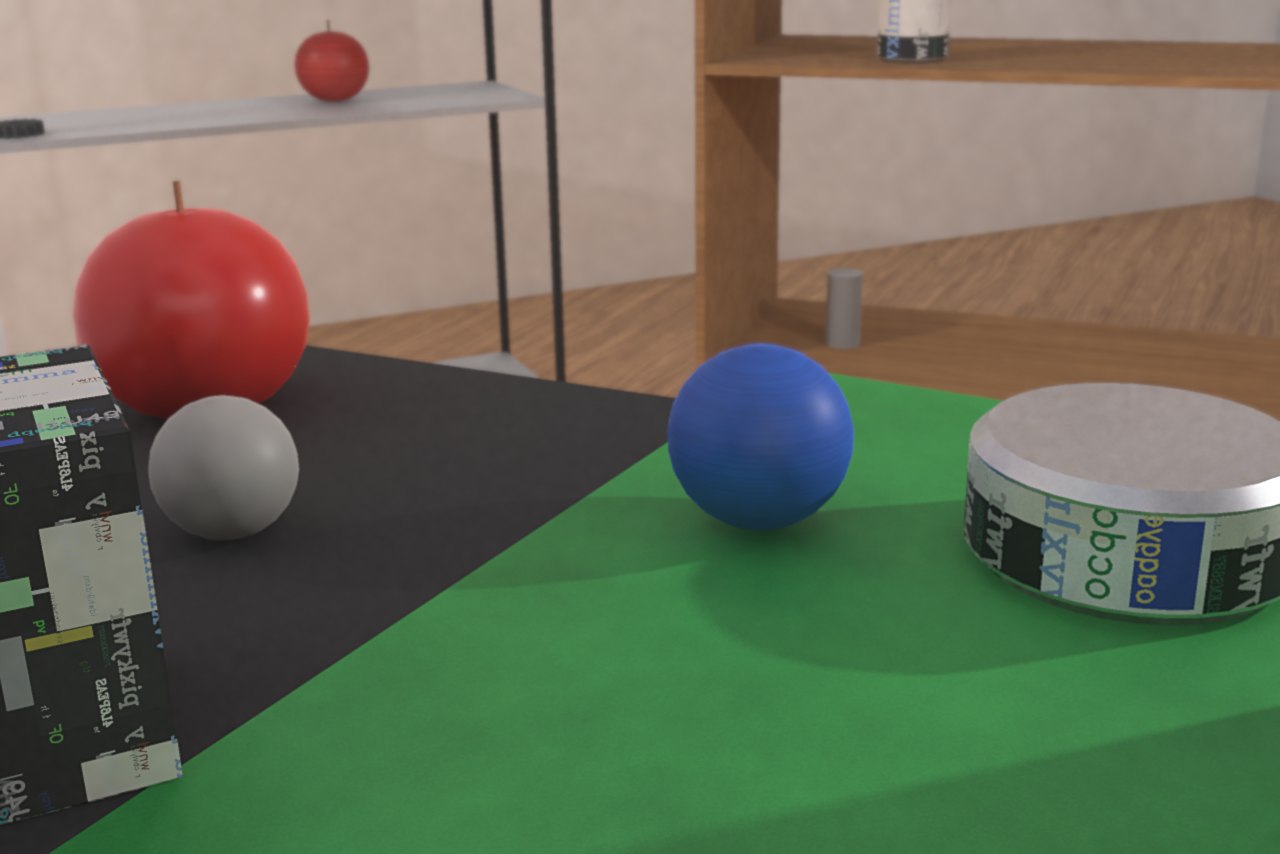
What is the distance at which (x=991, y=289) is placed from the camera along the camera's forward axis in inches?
114.68

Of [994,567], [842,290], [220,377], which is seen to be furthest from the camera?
[842,290]

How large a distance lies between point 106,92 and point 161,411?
221.5 cm

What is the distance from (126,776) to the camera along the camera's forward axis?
28.8 centimetres

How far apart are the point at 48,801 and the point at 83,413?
0.077 metres

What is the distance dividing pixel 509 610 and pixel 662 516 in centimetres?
6.8

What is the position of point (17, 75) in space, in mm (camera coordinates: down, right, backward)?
(-586, -1038, -2407)

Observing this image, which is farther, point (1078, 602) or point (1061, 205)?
point (1061, 205)

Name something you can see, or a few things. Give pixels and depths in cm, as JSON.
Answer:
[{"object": "ball", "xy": [760, 437], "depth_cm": 37.2}]

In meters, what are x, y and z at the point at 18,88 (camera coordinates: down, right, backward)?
(-0.566, -1.040, -2.414)

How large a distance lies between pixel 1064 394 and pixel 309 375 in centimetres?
27.7

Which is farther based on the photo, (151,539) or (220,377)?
(220,377)

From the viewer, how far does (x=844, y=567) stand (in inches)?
14.90

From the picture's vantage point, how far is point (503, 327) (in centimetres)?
157.8

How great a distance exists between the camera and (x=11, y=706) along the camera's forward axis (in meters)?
0.273

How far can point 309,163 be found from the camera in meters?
2.658

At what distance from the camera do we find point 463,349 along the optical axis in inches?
102.30

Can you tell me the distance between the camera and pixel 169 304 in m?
0.450
